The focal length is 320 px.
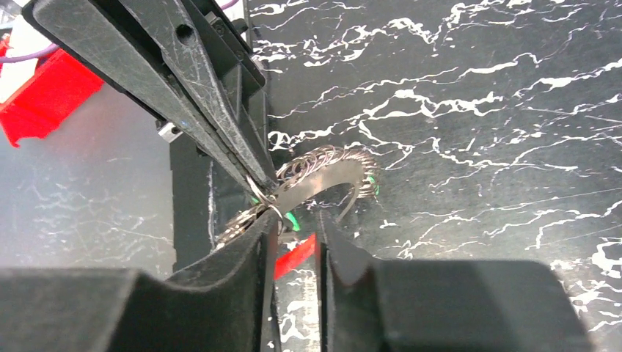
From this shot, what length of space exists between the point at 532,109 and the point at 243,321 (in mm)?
391

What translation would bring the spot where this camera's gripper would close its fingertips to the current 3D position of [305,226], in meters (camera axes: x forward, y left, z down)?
(0.212, -0.001, 0.036)

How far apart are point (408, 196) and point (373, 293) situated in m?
0.329

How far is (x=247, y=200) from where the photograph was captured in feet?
1.281

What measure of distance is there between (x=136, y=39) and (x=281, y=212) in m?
0.107

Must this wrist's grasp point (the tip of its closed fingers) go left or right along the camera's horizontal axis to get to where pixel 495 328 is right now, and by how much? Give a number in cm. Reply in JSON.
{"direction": "right", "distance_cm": 2.5}

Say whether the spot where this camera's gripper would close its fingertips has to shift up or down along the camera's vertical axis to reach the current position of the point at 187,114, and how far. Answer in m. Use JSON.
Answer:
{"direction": "up", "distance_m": 0.047}

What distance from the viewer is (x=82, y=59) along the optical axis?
5.71 inches

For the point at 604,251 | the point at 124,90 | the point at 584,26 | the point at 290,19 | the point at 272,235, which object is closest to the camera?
the point at 272,235

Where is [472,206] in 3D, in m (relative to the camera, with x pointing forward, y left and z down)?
(0.328, -0.166, 0.028)

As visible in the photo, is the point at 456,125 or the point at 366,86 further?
the point at 366,86

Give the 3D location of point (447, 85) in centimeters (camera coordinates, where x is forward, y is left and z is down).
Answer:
(37.3, -16.0, -11.1)

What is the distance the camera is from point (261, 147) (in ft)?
0.542

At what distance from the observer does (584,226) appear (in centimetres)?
30.0

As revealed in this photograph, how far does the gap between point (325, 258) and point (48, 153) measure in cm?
58.6

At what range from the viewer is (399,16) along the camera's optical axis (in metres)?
0.418

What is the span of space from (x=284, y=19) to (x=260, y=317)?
0.463 m

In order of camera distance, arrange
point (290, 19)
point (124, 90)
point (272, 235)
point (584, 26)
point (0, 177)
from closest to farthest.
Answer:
point (272, 235) → point (124, 90) → point (584, 26) → point (290, 19) → point (0, 177)

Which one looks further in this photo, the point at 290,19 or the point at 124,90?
the point at 290,19

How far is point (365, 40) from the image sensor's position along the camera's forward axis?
41.8 cm

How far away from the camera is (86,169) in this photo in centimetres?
46.5

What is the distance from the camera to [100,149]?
1.542ft

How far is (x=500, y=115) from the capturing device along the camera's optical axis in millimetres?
349

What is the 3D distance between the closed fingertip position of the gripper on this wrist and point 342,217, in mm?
211

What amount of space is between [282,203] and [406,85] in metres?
0.291

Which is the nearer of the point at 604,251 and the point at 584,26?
the point at 604,251

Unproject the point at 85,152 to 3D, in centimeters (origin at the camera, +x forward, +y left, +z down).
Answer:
(47.6, 34.2, -4.0)
